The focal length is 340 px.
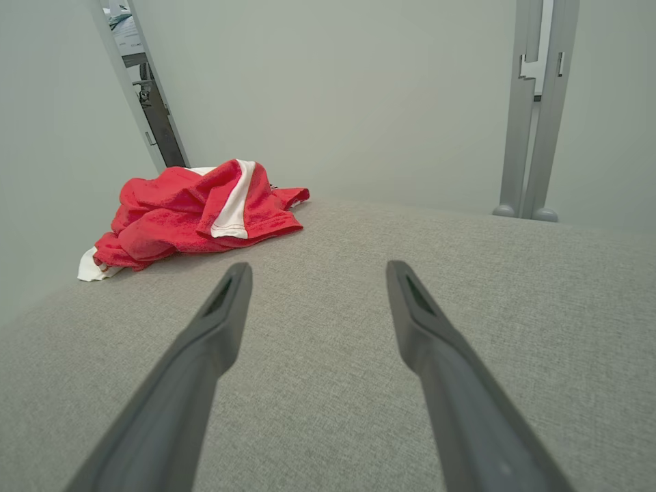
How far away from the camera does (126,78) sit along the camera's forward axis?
30.94 inches

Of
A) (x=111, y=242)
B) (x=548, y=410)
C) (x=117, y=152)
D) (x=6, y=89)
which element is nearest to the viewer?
(x=548, y=410)

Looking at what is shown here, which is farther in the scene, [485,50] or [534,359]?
[485,50]

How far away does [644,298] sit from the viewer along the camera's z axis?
0.809 ft

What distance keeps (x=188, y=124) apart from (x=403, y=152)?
2.298 feet

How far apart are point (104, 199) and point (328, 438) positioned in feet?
2.735

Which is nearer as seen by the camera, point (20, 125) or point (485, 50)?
point (485, 50)

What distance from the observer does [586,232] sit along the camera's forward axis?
344 mm

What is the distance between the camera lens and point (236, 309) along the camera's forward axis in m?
0.089

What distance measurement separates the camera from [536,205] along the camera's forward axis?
2.108 ft

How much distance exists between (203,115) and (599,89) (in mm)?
914

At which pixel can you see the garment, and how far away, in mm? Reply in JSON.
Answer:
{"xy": [197, 216], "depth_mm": 403}

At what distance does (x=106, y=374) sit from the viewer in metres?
0.271

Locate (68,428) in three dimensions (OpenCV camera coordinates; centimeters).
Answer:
(-19.4, 13.8, 23.7)

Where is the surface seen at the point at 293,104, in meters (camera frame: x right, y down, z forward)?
(-0.082, -0.338, 0.803)

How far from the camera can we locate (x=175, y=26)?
2.855ft

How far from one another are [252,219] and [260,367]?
0.202m

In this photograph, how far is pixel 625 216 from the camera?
0.574 m
